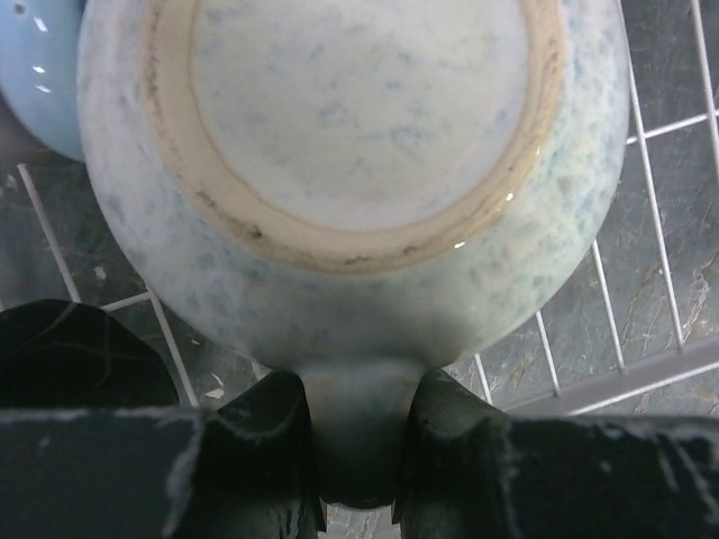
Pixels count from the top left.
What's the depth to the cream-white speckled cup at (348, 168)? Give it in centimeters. 5.4 cm
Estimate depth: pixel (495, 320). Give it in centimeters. 6.3 cm
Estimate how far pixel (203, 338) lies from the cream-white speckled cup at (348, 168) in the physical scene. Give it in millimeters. 171 mm
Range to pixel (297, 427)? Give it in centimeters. 6.4 cm
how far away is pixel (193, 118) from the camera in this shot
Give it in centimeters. 5.4 cm
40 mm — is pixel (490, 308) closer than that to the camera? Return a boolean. false
